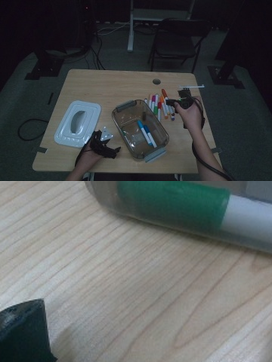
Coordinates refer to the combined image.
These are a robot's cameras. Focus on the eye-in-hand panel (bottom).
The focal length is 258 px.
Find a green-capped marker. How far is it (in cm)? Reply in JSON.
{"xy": [174, 201], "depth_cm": 10.6}
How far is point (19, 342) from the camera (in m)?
0.069
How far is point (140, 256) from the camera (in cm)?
11.7
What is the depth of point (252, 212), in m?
0.102
